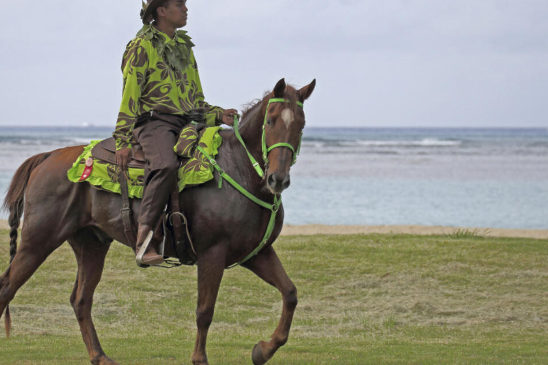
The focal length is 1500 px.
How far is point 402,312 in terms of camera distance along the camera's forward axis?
20652 millimetres

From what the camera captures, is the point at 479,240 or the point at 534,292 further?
the point at 479,240

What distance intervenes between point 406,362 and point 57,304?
7297 mm

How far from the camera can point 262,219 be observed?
12.6 m

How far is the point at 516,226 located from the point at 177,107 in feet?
103

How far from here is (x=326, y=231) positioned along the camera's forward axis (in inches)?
1427

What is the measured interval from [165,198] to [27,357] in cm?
321

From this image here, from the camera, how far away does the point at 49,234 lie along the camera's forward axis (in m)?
13.8

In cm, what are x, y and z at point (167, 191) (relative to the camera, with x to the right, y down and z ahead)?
(-90, 7, 1265)

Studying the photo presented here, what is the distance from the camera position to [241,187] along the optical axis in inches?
495

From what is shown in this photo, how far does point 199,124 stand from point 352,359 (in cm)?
330

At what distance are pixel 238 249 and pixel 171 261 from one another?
4.77ft

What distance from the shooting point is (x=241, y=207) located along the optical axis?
40.9 feet

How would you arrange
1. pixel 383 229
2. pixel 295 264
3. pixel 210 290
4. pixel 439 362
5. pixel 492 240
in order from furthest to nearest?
pixel 383 229 → pixel 492 240 → pixel 295 264 → pixel 439 362 → pixel 210 290

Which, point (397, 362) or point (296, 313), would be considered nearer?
point (397, 362)

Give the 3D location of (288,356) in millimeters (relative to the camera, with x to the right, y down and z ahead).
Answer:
(152, 1804, 15520)

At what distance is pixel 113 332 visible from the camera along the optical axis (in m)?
18.3

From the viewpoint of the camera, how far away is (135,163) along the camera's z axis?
13.2 m

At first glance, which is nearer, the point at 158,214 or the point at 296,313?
the point at 158,214

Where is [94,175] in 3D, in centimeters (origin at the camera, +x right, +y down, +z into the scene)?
(-164, -6, 1360)

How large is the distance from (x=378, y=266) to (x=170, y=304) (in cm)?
523

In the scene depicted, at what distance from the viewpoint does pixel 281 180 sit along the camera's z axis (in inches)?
446

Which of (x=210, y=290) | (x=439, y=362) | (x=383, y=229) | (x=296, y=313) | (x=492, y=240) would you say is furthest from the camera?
(x=383, y=229)
